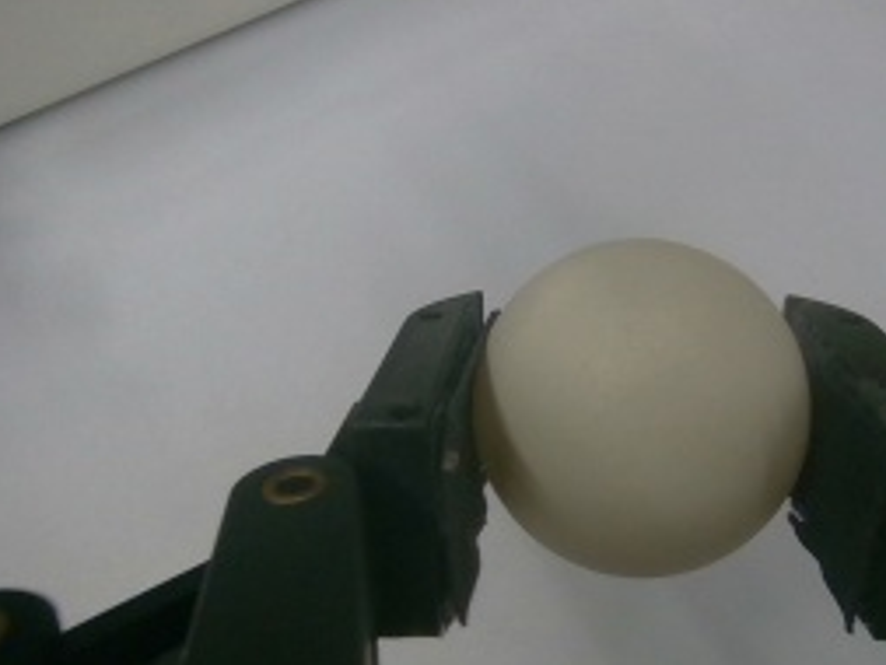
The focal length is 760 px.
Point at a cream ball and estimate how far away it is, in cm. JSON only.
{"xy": [639, 407], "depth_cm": 8.0}
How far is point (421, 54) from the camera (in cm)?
30.4
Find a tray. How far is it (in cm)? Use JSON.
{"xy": [78, 5], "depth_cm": 24.8}
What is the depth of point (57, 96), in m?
0.270
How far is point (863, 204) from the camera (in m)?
0.293
